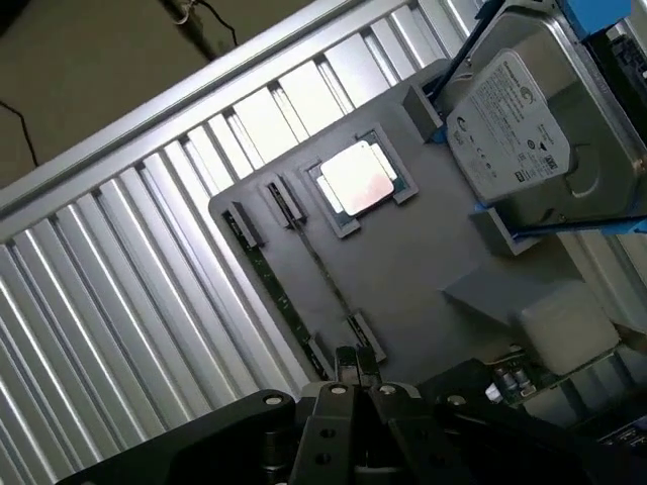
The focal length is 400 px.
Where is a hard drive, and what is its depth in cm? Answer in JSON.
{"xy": [517, 131], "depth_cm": 19.1}
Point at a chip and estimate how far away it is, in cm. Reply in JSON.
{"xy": [358, 180], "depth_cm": 27.3}
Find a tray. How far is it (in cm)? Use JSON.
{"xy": [404, 273], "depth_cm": 28.5}
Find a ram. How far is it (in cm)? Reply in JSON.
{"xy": [277, 294], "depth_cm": 27.4}
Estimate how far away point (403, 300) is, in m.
0.285
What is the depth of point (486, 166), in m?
0.239
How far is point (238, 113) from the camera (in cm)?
29.9
